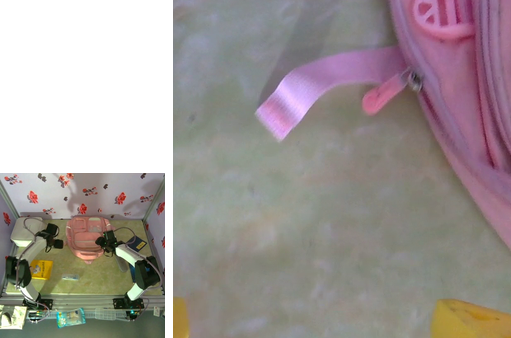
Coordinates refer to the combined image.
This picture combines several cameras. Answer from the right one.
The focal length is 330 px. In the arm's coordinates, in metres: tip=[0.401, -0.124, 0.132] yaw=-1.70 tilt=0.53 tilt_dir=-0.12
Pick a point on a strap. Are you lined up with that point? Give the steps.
Strap: at (313, 83)
Spot straight below the gripper: (310, 242)
Offset right in the picture ≈ 0.001 m
Offset up in the picture ≈ 0.096 m
Picture right, in the arm's axes = (cos(yaw), sin(yaw)) = (cos(-1.70), sin(-1.70)) = (-0.129, -0.992)
Picture up, in the arm's axes = (-sin(yaw), cos(yaw)) = (0.992, -0.129)
Move = offset right · picture right + offset up · picture up = 0.001 · (-0.129, -0.992) + 0.096 · (0.992, -0.129) = (0.095, -0.013) m
New position = tip + move = (0.401, -0.124) + (0.095, -0.013) = (0.496, -0.137) m
Length of the move = √(0.095² + (-0.013)²) = 0.096 m
Lined up (within 0.02 m)? 0.096 ≥ 0.02, so no
